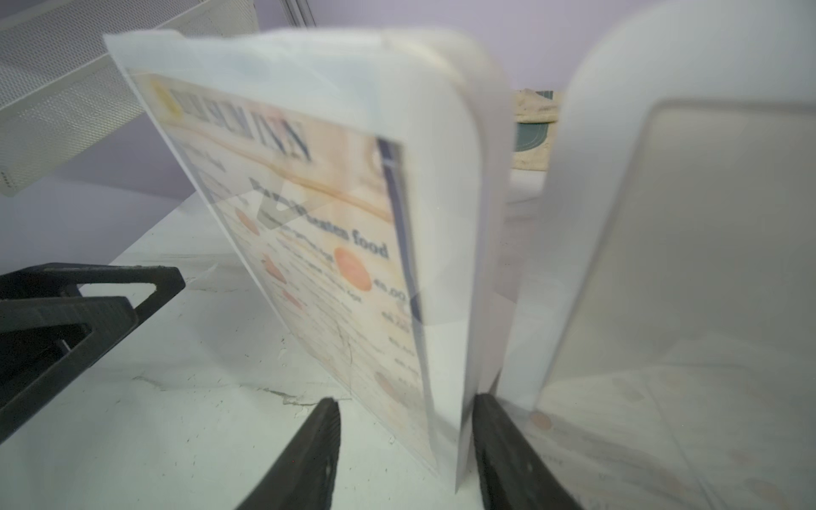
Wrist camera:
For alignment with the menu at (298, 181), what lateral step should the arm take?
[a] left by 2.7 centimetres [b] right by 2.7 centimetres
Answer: [a] left by 2.7 centimetres
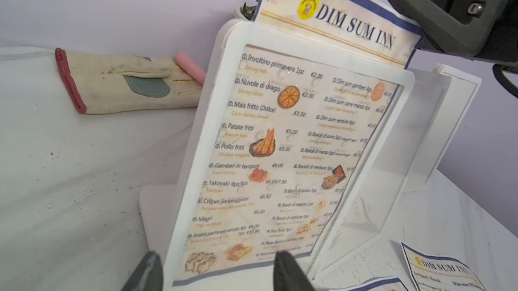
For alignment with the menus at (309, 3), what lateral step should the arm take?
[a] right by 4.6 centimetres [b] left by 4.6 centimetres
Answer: [a] right by 4.6 centimetres
